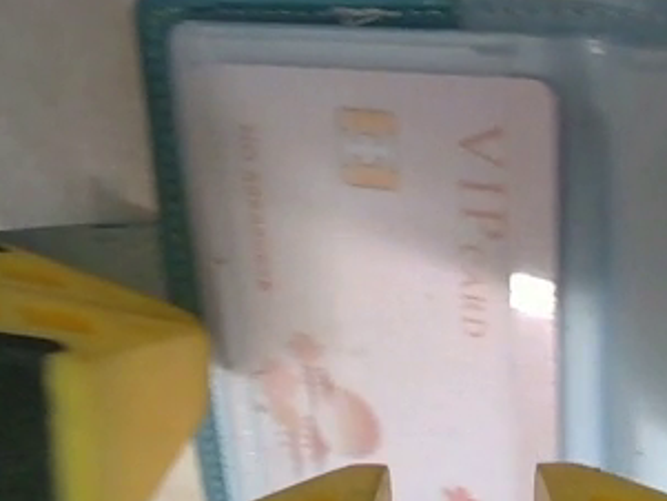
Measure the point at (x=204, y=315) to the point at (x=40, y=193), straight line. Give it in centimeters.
4.9 centimeters.
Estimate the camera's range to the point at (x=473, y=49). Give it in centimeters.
11.2 centimeters.
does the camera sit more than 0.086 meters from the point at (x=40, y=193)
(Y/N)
Y.
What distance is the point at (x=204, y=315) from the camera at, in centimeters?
15.6 centimeters.
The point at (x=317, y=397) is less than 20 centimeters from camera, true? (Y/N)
Y.
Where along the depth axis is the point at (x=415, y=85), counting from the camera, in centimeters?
11.7 centimeters.
